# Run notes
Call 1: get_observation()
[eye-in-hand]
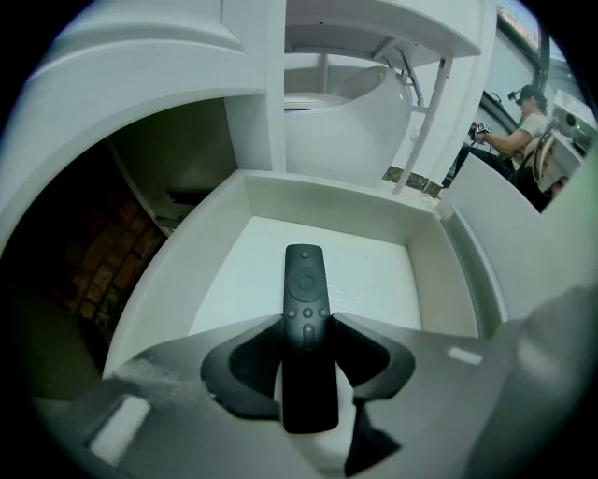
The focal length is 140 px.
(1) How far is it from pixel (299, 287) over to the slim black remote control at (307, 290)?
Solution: The distance is about 0.3 inches.
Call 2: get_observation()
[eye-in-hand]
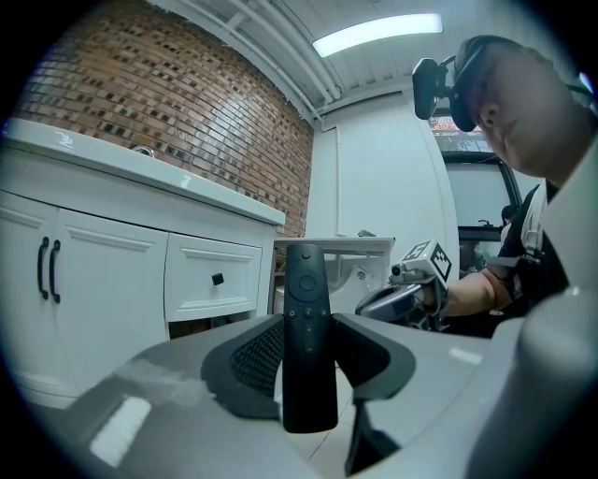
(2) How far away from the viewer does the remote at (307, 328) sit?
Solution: The depth is 4.0 inches.
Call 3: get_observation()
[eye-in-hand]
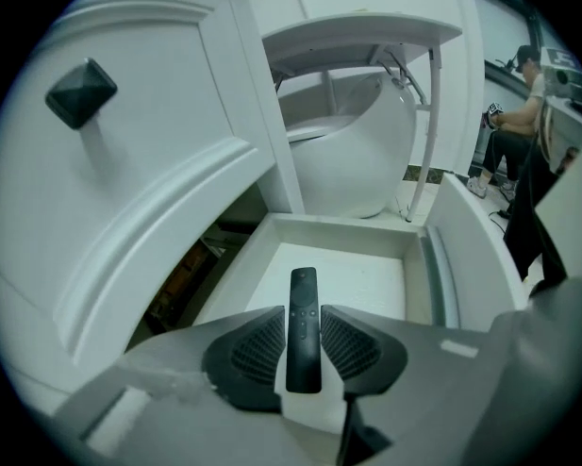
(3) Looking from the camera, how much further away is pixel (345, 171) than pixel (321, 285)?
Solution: It's 10.0 inches deeper.
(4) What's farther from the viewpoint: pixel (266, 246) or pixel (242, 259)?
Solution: Pixel (266, 246) sits farther back.
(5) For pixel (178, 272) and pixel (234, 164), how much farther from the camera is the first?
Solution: Estimated 13.3 inches.
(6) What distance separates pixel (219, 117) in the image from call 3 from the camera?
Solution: The depth is 3.5 inches.
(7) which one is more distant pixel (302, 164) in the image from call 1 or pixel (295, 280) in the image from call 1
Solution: Pixel (302, 164) in the image from call 1, by depth.
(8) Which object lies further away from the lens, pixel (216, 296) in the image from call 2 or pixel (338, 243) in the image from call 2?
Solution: Pixel (338, 243) in the image from call 2 is further away.
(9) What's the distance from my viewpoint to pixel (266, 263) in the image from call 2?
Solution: Around 19.9 inches.
